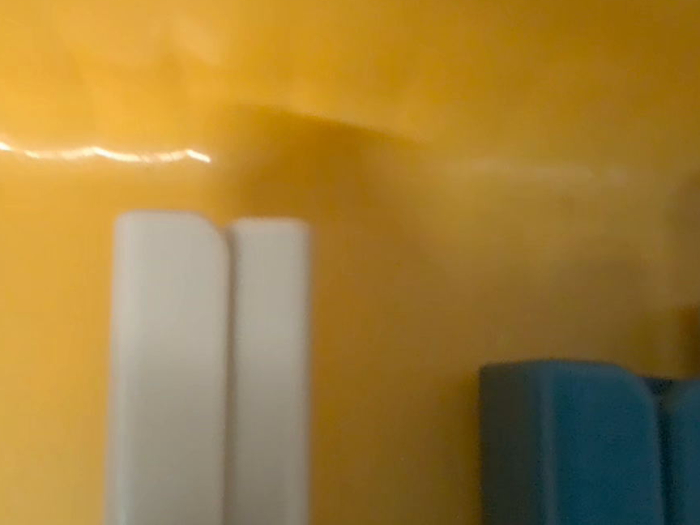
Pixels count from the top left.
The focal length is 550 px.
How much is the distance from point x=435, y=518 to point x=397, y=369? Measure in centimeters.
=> 2.7 centimeters
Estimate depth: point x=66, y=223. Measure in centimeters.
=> 11.1 centimeters
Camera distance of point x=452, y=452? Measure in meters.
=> 0.115 meters
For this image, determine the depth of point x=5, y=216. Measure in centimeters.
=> 10.8 centimeters
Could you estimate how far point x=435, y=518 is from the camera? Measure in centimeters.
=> 11.2 centimeters
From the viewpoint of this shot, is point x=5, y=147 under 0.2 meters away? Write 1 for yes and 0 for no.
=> 1
